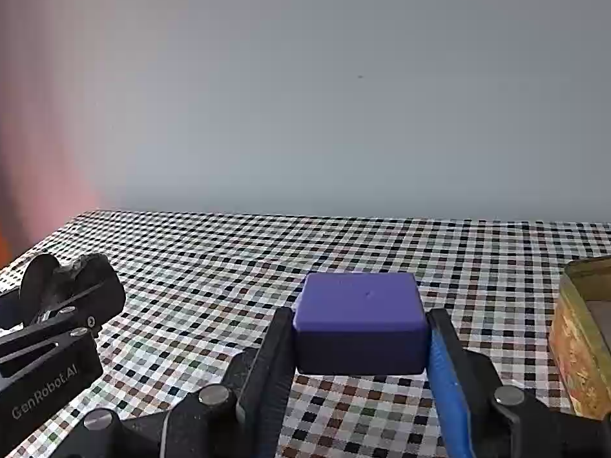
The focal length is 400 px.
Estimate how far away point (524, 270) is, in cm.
29.8
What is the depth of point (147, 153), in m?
0.473
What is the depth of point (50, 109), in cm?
49.7
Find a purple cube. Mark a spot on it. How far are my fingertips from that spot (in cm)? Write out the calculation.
Where the fingertips would meet: pixel (357, 326), depth ≈ 12.9 cm
Purple cube: pixel (358, 324), depth ≈ 11.1 cm
Ahead = object depth - fingertip depth = 11.1 - 12.9 = -1.8 cm
Right of the fingertips ≈ 0.0 cm
Down from the fingertips ≈ -0.6 cm
Distance = sqrt(ahead^2 + right^2 + down^2) = sqrt((-1.8)^2 + 0.0^2 + (-0.6)^2) = 1.9 cm
